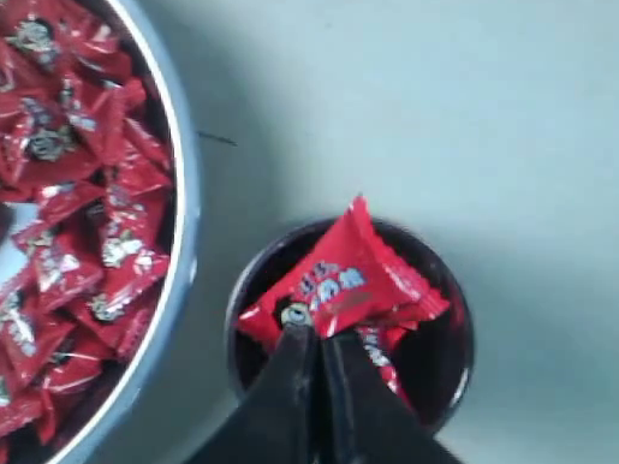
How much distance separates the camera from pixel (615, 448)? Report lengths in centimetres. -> about 23.0 cm
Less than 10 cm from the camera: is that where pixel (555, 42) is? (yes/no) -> no
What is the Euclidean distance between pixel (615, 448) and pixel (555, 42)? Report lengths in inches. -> about 6.3 in
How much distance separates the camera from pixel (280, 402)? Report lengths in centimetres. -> about 8.7 cm
